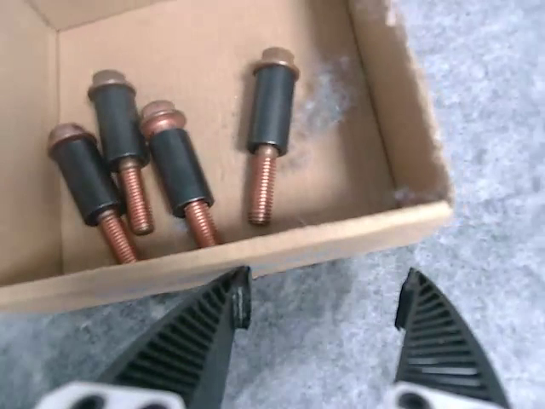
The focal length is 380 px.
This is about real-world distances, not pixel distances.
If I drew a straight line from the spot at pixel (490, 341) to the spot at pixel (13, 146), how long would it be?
19.7 cm

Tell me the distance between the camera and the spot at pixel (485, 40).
17.3 cm

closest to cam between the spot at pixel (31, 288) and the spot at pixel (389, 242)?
the spot at pixel (31, 288)

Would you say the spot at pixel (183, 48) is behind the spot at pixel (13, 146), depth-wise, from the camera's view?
yes

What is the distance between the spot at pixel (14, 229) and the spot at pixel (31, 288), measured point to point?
4.5 cm

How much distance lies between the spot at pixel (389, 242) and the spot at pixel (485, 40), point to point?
11.0 cm

